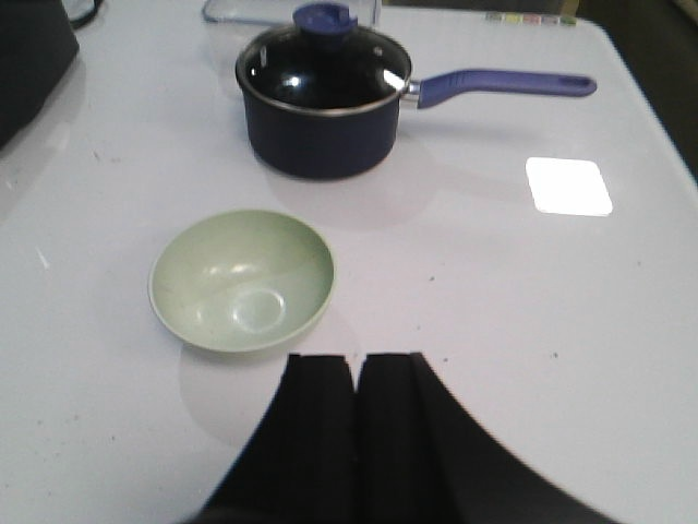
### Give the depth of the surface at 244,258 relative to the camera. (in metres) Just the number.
0.470

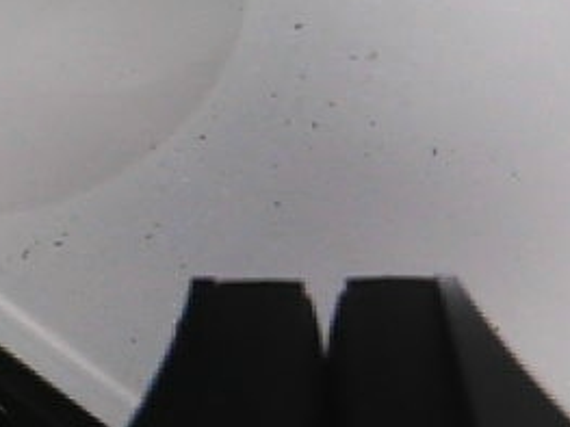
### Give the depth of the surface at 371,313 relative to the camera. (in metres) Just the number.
0.109

